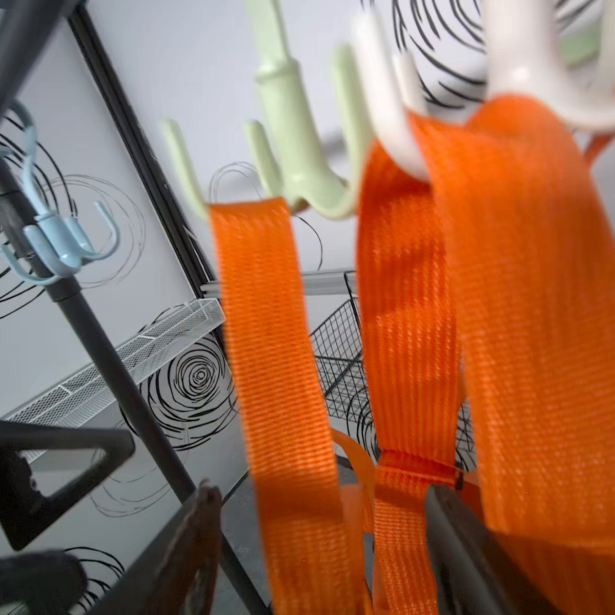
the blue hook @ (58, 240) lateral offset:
20.8 cm left
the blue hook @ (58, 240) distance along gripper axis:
19.6 cm
